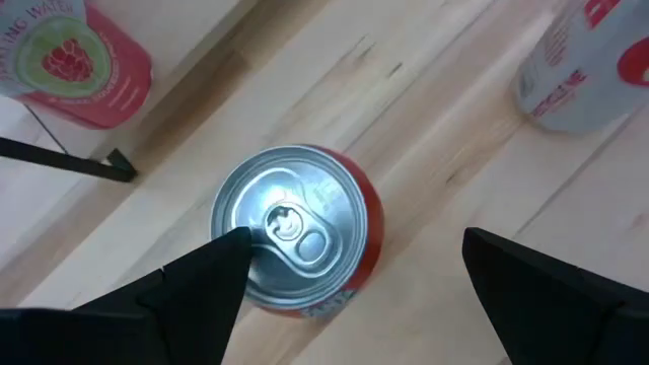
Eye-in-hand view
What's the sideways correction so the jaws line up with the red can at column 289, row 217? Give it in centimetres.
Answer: 2.3 to the left
